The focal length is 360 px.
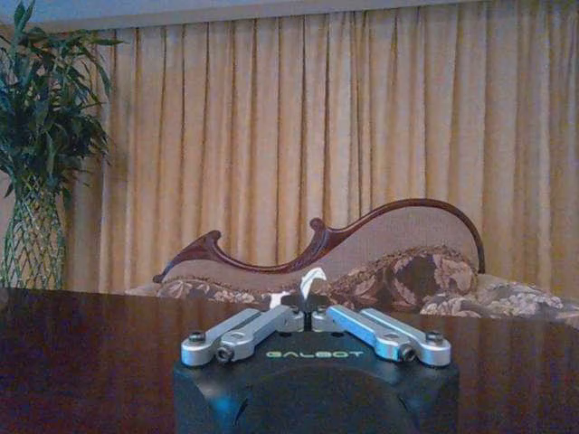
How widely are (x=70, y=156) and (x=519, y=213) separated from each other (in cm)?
275.5

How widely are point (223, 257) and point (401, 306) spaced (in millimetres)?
958

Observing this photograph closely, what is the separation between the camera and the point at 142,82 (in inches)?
102.02

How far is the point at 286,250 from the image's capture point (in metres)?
2.408

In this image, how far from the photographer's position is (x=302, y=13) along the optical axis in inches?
92.24

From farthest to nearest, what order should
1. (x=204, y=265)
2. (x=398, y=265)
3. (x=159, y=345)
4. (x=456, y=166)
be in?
(x=456, y=166) → (x=204, y=265) → (x=398, y=265) → (x=159, y=345)

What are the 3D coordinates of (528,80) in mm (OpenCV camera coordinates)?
(1513, -866, 2188)

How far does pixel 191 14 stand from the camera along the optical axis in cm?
237.0

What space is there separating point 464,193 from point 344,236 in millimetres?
958

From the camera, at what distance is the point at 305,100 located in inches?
93.76

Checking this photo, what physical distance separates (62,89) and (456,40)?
2418mm

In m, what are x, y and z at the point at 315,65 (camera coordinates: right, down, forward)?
(0.196, -1.034, 2.366)

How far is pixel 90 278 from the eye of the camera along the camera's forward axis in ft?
8.662

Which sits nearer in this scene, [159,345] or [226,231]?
[159,345]

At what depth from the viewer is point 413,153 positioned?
7.511ft

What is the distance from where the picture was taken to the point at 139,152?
259.4 centimetres

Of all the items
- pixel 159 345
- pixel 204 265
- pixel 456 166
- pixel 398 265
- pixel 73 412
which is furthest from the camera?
pixel 456 166

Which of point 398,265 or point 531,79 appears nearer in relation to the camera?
point 398,265

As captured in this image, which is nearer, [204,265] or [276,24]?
[204,265]

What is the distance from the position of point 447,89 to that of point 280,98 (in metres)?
1.087

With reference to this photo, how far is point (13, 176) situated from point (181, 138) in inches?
40.50

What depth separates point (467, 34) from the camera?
224.5cm

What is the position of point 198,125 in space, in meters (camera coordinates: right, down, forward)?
(-0.622, -0.672, 2.514)
